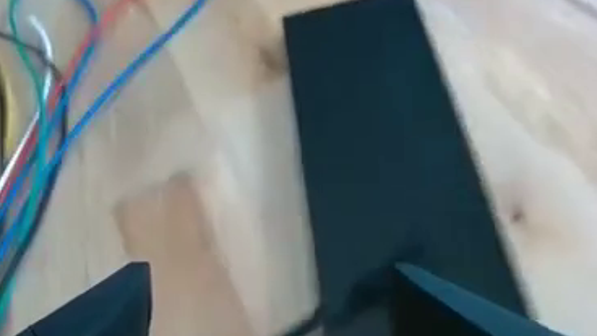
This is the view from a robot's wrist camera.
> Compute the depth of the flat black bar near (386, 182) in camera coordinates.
17 centimetres
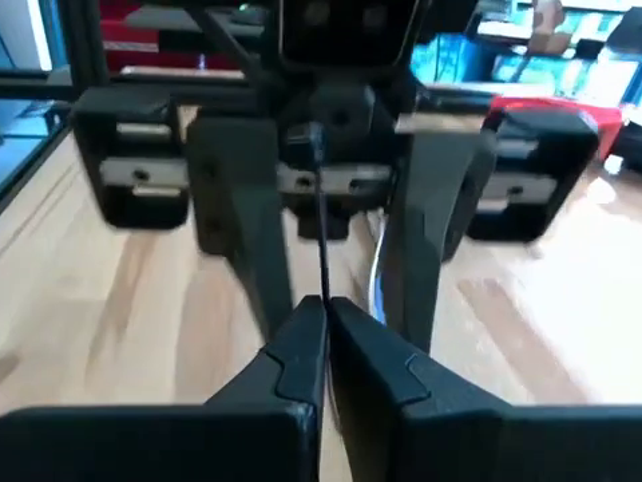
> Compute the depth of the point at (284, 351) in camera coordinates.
7 centimetres
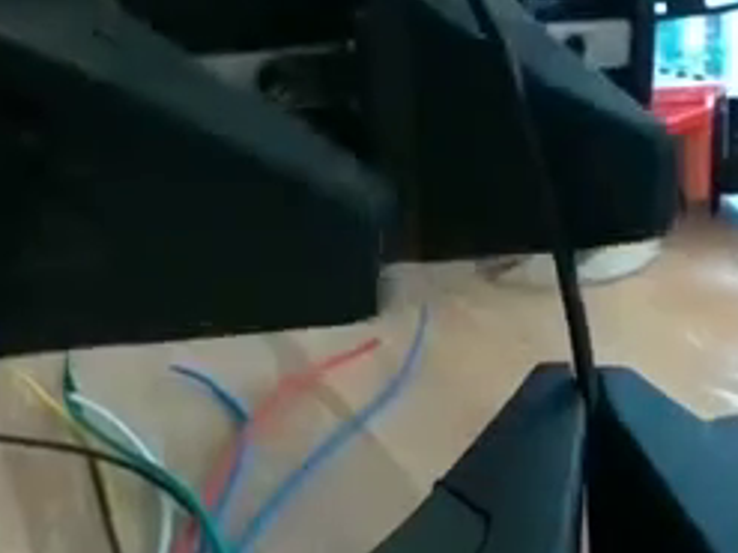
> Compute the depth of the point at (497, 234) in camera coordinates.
11 centimetres
